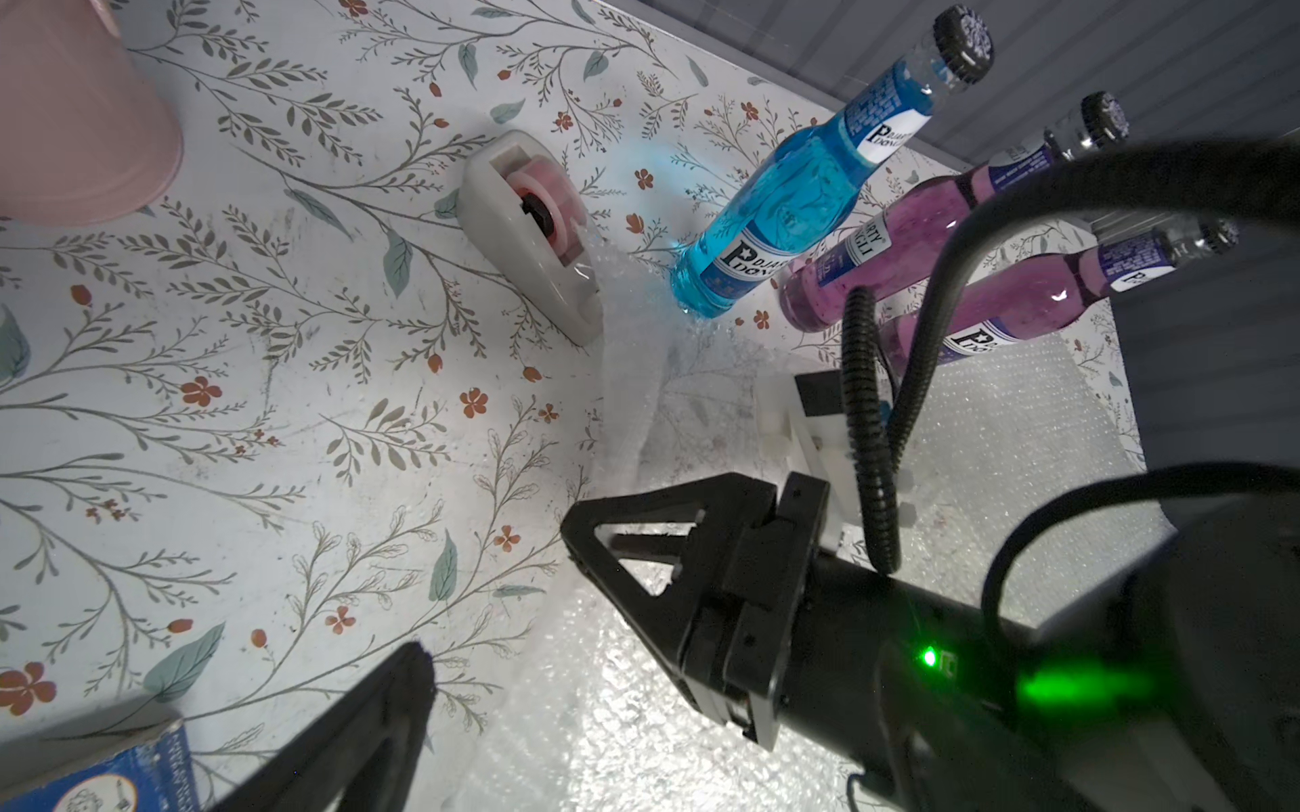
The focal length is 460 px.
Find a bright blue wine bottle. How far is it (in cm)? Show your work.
Pixel: (796, 198)
Edges: (798, 131), (859, 189)
Apparent size = √((859 − 798)² + (189 − 131)²) = 84 px
Actual size ≈ 4.2 cm
Depth = focal length × actual size ÷ apparent size = 460 × 4.2 ÷ 84 = 23.0 cm
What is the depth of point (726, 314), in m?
0.368
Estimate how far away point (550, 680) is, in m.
0.264
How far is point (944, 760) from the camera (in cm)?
7.5
